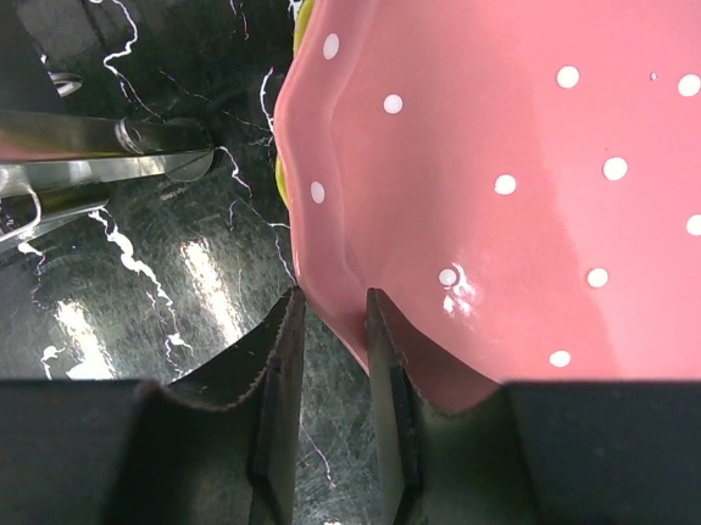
the pink plate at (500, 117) lateral position vs fingertips:
Right by 53mm.
the pink plate along-axis distance ahead of gripper:
45mm.
